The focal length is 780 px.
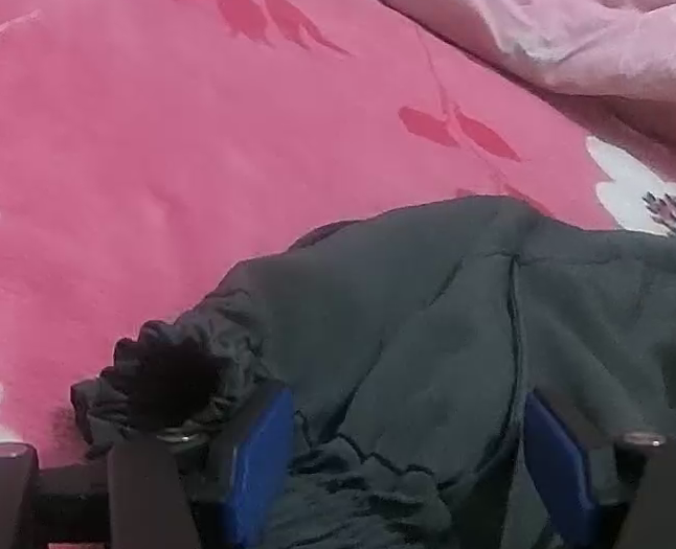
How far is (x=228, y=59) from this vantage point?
37.7 cm

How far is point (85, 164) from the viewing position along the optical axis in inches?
9.23

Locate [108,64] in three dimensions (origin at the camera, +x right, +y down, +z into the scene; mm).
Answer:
(-95, -84, 301)

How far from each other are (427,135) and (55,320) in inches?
12.02

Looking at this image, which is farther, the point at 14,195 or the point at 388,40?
the point at 388,40

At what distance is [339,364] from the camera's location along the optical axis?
6.94 inches

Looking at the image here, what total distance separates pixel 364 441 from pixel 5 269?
95 millimetres

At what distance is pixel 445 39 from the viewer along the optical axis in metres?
0.638

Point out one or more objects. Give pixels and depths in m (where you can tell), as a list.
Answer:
- pink bed (87, 92): 0.272 m
- bunched dark pants (505, 343)

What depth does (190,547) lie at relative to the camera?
0.077m

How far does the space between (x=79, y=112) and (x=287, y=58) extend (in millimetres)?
190

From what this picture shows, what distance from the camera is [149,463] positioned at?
9.5cm

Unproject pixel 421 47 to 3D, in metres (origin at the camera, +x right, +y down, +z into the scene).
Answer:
(0.063, -0.175, 0.584)

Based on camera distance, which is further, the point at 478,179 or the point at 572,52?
the point at 572,52

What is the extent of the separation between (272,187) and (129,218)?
0.078 meters

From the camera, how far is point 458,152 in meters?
0.447

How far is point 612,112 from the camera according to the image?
74.1 centimetres

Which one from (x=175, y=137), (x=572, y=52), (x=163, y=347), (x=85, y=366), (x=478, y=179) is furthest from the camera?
(x=572, y=52)
